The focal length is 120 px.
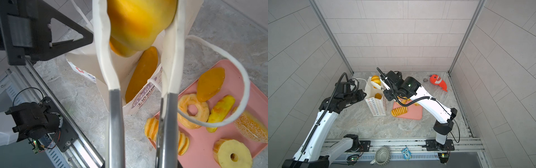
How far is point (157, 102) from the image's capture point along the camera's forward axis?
422 mm

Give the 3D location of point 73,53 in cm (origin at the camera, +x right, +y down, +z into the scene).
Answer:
(-10.2, -4.8, 21.2)

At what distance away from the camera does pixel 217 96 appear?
0.393m

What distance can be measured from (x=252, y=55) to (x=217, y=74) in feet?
0.562

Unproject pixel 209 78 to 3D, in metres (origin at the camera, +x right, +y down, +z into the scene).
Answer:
(0.240, -0.016, 0.367)

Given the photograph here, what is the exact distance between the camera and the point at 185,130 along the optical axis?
1.262 feet

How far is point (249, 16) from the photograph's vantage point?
1.478ft

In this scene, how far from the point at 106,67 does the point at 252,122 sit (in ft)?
1.426

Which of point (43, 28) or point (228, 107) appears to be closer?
point (43, 28)

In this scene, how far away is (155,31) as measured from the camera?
0.087 m

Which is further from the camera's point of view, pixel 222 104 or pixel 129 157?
pixel 129 157

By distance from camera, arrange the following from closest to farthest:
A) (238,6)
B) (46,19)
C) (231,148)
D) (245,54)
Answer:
(46,19) < (231,148) < (245,54) < (238,6)

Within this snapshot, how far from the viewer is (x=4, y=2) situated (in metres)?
0.125

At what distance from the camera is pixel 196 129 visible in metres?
0.380

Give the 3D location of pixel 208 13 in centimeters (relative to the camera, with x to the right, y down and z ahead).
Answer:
(29.4, -25.7, 46.8)

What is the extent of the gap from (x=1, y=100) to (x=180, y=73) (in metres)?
0.724

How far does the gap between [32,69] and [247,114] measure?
0.787m

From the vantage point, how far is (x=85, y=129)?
44.2 cm

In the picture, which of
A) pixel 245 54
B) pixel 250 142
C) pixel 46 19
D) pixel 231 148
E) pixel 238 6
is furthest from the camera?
pixel 238 6

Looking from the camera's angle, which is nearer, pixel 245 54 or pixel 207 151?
pixel 207 151

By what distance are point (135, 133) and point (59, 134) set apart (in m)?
0.267

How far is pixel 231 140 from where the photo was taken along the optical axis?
32.2 centimetres

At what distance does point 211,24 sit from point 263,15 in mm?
172
